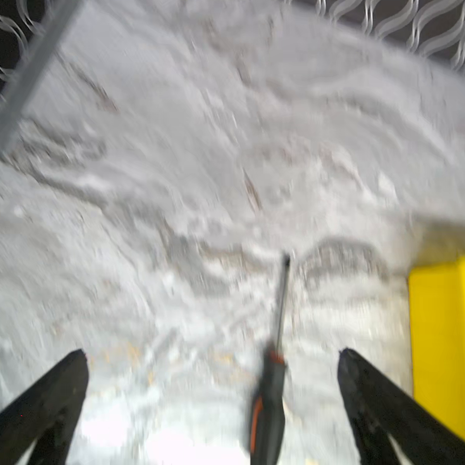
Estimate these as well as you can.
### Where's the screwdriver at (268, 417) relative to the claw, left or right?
Right, no doubt.

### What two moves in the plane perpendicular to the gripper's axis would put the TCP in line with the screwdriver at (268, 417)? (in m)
Move 0.052 m right and 0.184 m down.

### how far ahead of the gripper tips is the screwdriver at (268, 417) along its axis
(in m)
0.086 m.

